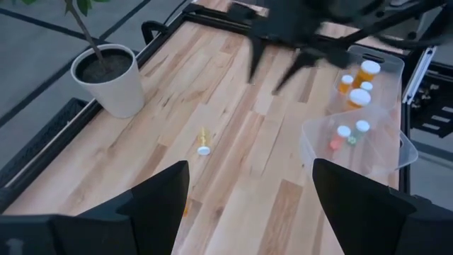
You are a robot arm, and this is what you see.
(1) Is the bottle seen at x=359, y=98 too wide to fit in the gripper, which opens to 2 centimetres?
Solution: Yes.
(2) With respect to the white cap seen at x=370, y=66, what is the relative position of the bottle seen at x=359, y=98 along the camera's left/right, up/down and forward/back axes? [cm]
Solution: Left: 6.4 centimetres, down: 8.8 centimetres, back: 5.9 centimetres.
